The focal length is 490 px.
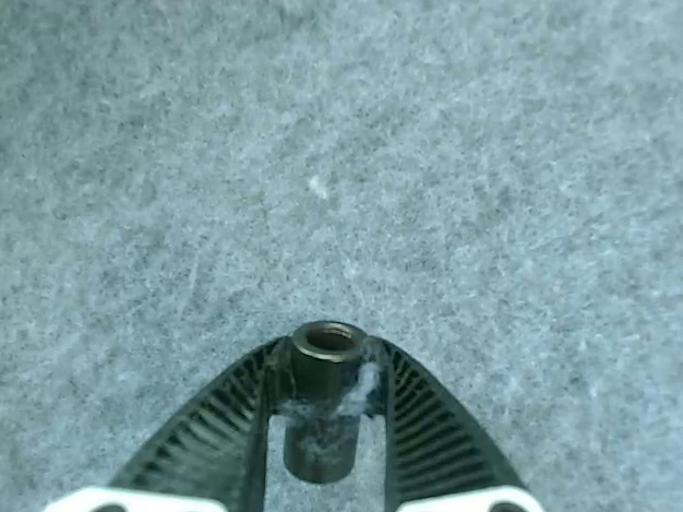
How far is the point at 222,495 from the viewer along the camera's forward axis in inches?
3.07

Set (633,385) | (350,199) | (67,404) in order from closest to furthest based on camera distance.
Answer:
(633,385), (350,199), (67,404)

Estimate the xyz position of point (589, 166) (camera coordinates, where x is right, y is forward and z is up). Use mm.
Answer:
(72, 142, 26)

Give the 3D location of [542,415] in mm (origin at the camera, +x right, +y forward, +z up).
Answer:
(57, 139, -45)

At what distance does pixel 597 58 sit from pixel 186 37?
5.57 inches

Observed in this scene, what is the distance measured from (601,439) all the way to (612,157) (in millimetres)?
79

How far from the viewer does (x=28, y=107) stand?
20.3 centimetres

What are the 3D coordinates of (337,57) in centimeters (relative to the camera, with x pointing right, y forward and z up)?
(-0.1, 16.8, 6.7)

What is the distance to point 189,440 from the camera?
8.9cm

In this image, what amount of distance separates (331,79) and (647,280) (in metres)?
0.12

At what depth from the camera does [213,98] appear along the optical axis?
18.0cm

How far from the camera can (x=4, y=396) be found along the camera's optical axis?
191 mm

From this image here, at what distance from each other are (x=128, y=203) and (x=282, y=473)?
0.11 metres

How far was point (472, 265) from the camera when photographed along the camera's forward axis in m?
0.15

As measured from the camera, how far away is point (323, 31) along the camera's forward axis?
0.559 feet

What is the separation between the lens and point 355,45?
16.6 cm

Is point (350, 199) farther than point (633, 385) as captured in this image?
Yes

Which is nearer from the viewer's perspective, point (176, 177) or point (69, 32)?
point (176, 177)

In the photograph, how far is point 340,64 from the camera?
0.17m

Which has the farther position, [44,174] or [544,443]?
[44,174]

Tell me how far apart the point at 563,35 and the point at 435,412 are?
0.394 ft

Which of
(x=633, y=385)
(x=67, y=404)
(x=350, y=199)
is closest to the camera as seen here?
(x=633, y=385)

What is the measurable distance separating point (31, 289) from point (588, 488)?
0.667 feet
